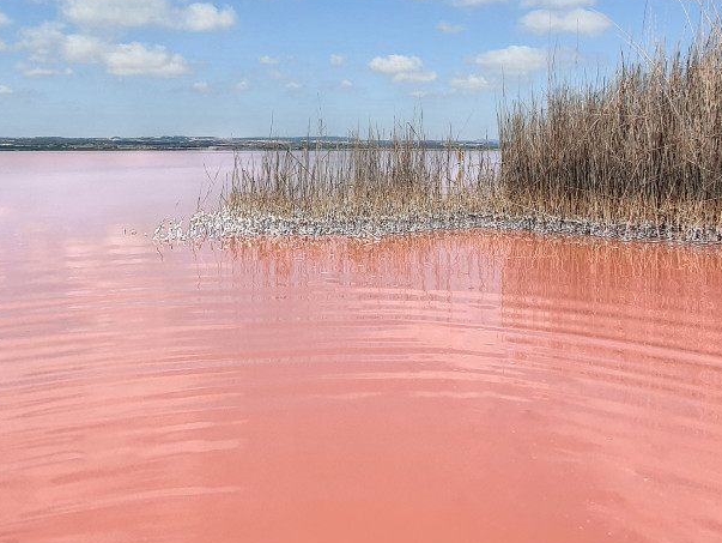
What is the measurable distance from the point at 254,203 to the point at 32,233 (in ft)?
10.0

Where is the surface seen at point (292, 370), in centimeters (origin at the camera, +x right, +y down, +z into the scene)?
(-38, 49, 367)

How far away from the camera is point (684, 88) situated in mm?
8228

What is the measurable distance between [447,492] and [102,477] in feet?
4.03

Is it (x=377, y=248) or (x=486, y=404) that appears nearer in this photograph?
(x=486, y=404)

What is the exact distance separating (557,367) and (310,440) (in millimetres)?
1557

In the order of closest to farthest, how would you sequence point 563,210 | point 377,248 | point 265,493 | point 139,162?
point 265,493
point 377,248
point 563,210
point 139,162

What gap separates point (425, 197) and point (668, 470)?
7.22 meters

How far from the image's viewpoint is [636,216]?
27.5 feet

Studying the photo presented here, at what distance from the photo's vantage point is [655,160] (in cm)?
835

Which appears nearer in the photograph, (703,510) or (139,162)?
(703,510)

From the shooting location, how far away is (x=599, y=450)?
2883mm

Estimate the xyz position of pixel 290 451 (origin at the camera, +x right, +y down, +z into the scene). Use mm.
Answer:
(-296, 667, 2778)

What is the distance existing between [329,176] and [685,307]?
5568 millimetres

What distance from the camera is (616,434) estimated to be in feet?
9.94

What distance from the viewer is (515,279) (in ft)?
19.4

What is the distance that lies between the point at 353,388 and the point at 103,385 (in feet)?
4.08

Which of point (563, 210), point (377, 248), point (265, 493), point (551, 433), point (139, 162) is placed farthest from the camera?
point (139, 162)

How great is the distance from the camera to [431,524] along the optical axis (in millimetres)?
2305

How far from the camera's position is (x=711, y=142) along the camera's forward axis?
311 inches

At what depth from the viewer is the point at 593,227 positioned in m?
8.49

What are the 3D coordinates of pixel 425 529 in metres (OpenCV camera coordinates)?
(0.18, 0.75, 2.28)

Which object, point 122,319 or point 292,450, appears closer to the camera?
point 292,450
